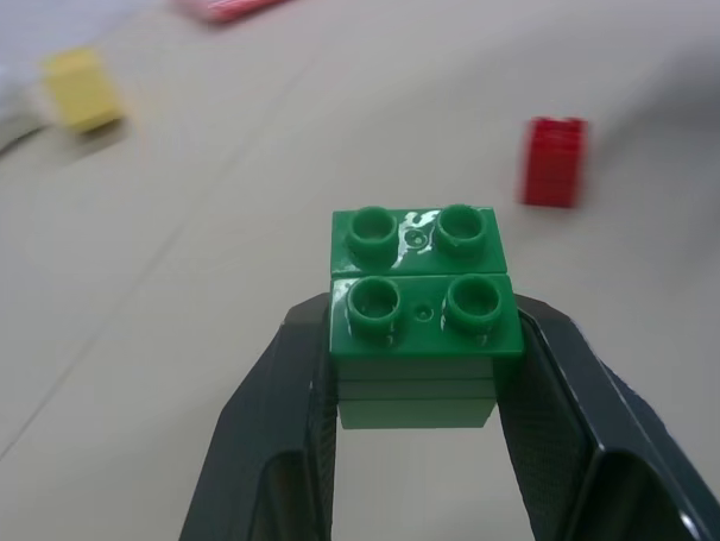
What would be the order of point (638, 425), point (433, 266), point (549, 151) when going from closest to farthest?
1. point (638, 425)
2. point (433, 266)
3. point (549, 151)

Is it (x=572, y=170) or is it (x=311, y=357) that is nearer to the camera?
(x=311, y=357)

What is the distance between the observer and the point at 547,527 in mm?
69

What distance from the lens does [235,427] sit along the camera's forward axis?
62 millimetres

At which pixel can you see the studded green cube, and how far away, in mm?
(421, 326), 78 mm

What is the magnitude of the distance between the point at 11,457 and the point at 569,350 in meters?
0.281

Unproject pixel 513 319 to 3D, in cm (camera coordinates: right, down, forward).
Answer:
(2.5, 0.8, 7.7)

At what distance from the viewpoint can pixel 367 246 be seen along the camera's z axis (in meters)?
0.084

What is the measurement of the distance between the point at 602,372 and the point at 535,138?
0.217m

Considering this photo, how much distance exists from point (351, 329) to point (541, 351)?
0.030m

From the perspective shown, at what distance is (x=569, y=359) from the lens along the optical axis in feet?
0.222

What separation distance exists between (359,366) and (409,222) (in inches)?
1.16

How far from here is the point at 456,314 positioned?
0.074 meters

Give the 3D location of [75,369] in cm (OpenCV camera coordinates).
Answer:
(-16.6, 5.8, 27.0)

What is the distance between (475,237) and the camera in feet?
0.274

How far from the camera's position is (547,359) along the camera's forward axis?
7.0 centimetres

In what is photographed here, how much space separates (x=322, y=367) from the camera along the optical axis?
7.0 cm

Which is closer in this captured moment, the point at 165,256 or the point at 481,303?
the point at 481,303
